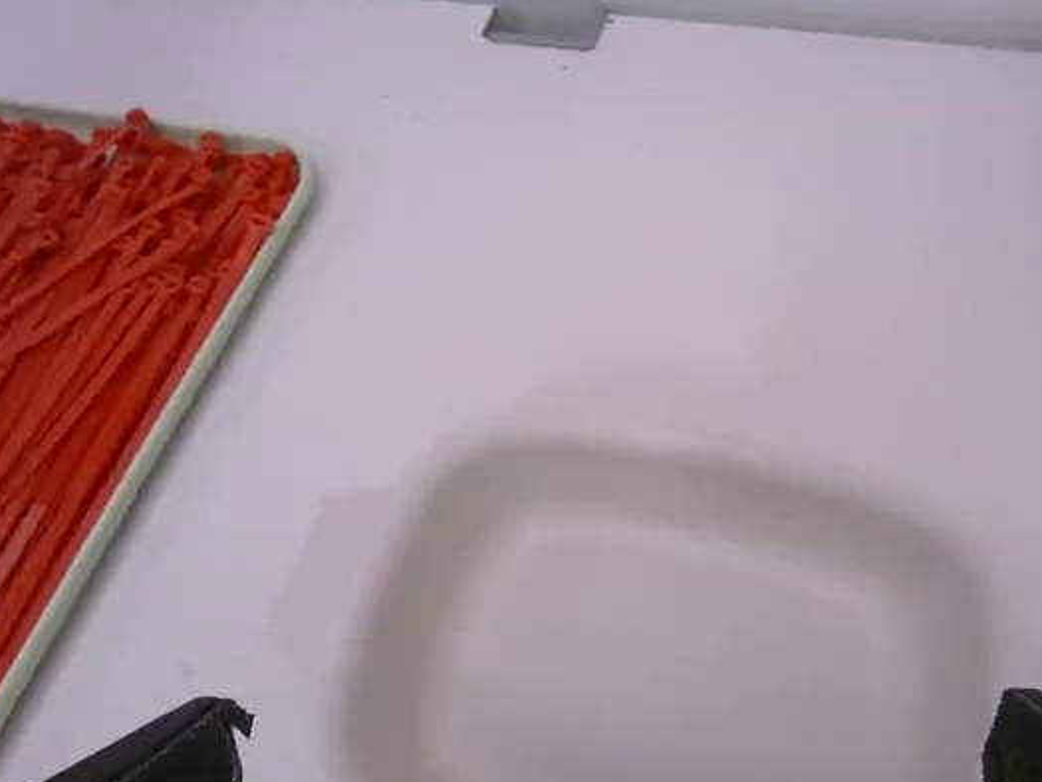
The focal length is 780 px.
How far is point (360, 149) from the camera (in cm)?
39.0
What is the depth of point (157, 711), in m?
0.269
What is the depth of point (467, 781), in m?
0.246
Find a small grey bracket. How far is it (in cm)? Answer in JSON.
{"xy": [574, 28], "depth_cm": 43.0}
